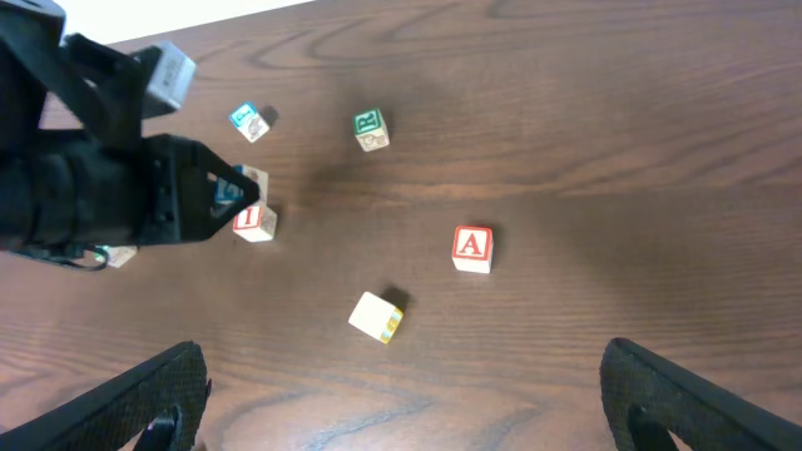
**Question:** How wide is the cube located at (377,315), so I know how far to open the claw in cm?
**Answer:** roughly 4.0 cm

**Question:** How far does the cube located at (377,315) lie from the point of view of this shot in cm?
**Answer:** roughly 33.8 cm

